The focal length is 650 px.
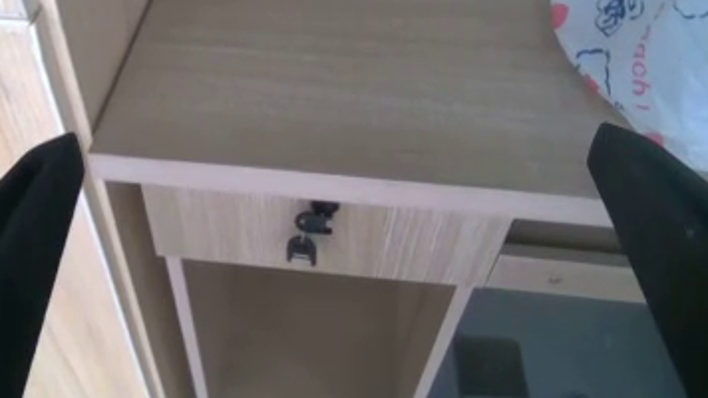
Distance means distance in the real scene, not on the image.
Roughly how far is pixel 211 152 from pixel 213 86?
0.070 metres

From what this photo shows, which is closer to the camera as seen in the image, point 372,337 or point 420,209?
point 420,209

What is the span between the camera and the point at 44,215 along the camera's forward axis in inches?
4.28

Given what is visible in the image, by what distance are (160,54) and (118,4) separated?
0.171 feet

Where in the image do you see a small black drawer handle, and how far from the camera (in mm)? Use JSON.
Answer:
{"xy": [317, 223], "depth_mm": 490}

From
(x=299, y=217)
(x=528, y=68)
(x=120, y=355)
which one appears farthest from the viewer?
(x=120, y=355)

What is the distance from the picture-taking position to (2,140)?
16.82 inches

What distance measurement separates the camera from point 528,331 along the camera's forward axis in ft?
3.737

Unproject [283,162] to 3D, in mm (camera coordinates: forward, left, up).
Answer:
(458, 50, 26)

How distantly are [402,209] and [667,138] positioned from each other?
18.8 cm

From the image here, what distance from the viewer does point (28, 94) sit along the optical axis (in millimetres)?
398

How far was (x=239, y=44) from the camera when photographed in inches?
20.91

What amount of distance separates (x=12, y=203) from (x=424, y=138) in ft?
1.322

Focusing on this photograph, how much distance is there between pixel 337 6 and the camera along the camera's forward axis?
0.578 m

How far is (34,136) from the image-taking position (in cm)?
42.7

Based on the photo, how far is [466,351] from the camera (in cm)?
110.2

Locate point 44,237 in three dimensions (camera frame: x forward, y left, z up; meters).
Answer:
(0.110, 0.055, -0.007)

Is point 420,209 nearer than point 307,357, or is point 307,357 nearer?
point 420,209
